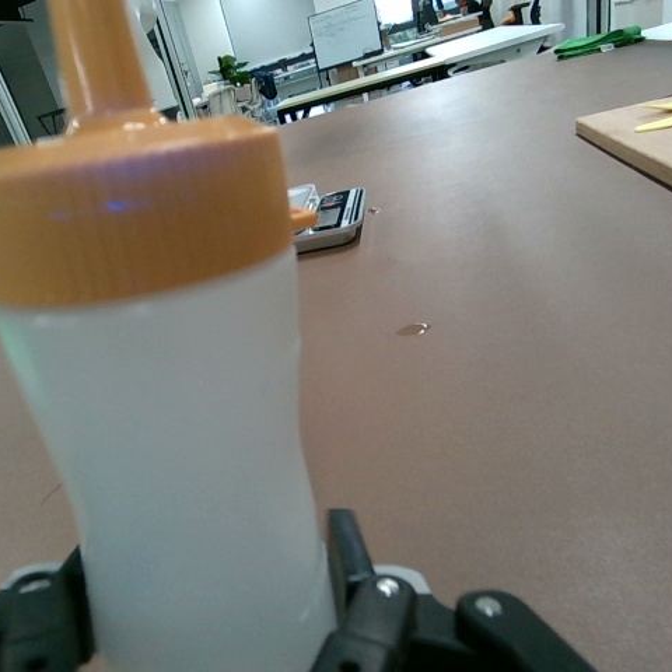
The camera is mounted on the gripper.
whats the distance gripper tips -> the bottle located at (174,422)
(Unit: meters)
~0.081 m.
